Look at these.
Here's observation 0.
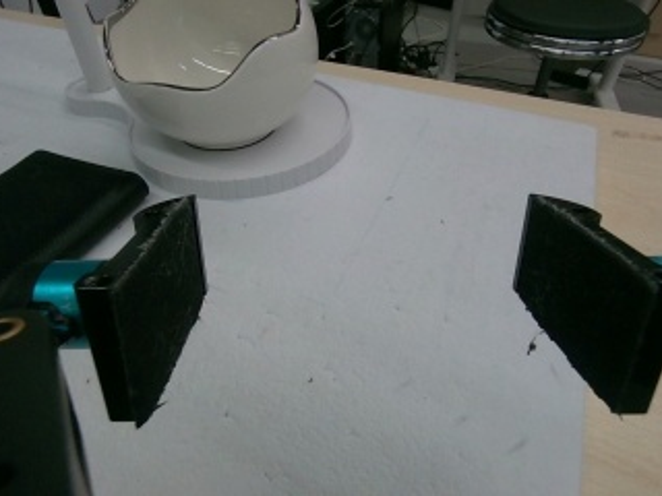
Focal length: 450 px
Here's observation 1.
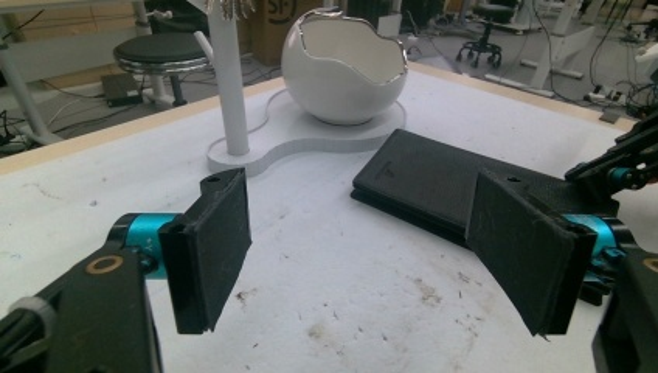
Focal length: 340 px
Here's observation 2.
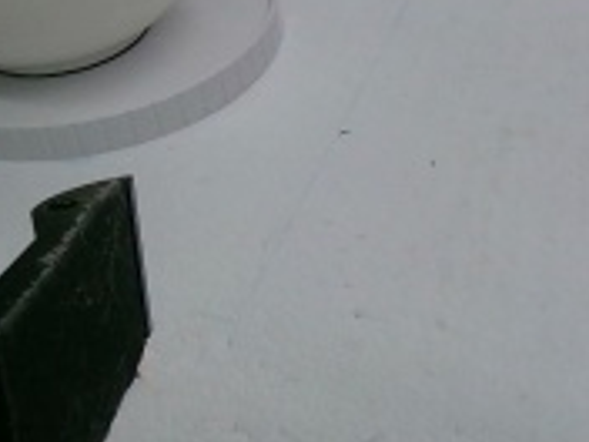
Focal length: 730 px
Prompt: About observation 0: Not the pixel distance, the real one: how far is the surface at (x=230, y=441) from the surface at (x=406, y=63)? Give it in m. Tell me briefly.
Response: 2.002m or so.

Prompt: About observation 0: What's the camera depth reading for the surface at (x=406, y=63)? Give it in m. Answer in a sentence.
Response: It's about 1.942m away.

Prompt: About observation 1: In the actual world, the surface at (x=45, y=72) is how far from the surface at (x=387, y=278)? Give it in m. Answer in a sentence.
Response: I'd say 1.791m.

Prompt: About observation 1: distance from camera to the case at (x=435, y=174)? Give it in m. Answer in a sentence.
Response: It's about 0.292m away.

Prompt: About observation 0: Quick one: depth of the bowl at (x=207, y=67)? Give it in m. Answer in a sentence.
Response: It's roughly 0.328m from the lens.

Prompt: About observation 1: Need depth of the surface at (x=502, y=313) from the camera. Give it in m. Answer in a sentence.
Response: It's about 0.206m away.

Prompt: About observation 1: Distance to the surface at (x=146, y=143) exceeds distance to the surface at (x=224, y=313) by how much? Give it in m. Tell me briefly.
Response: About 0.149m further away.

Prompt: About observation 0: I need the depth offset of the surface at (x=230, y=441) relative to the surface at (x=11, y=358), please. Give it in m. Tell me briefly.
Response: About 0.121m further away.

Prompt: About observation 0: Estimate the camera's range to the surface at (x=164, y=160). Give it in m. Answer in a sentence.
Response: The camera is 0.303m from the surface at (x=164, y=160).

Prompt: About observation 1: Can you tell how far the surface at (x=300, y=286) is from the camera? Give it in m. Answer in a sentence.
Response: The depth is 0.214m.

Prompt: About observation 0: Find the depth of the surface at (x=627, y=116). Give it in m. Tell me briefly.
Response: 0.410m from the camera.

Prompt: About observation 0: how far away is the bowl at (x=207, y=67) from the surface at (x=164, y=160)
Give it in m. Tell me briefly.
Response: Roughly 0.081m in a straight line.

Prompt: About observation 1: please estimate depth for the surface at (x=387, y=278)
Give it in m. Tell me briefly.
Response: Maybe 0.222m.

